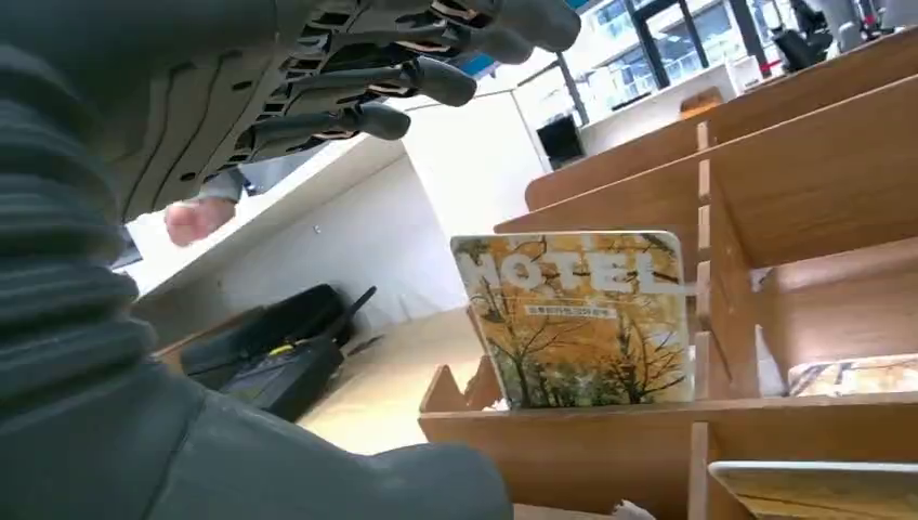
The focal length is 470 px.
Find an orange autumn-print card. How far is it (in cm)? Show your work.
Location: (575, 293)
Edge pixels: (478, 323), (685, 315)
Span in the image = sqrt((685 - 478)^2 + (323 - 315)^2) = 207 px
Real span: about 5.6 cm
Distance from the camera = focal length * real span / span in the image = 470 * 5.6 / 207 = 12.7 cm
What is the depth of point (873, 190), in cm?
16.2
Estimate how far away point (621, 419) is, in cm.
12.8
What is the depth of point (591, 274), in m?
0.115
